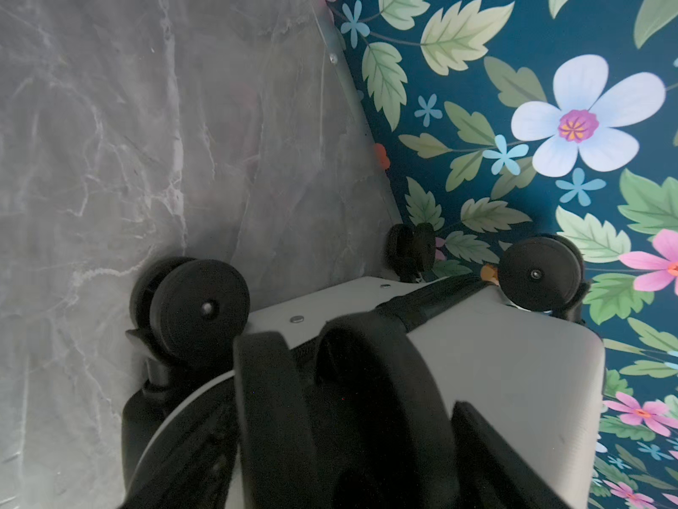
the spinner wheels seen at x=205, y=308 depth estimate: 18 centimeters
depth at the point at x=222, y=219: 22 centimeters
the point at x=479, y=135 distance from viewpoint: 27 centimeters
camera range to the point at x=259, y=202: 24 centimeters
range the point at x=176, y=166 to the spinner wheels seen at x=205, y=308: 9 centimeters
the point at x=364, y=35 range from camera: 28 centimeters
